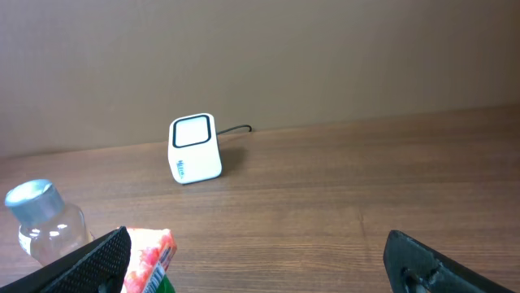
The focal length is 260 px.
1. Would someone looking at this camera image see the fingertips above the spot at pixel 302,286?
Yes
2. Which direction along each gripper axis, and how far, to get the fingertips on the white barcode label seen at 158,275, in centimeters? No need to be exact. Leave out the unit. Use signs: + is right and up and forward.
[-7, -10, 6]
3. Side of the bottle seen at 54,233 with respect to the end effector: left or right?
left
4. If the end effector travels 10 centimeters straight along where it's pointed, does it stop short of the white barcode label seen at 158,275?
No
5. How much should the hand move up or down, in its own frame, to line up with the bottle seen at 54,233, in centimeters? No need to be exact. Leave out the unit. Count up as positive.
-8
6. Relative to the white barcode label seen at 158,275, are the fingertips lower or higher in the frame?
Higher
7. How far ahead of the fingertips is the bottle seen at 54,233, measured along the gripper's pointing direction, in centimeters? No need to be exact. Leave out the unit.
9
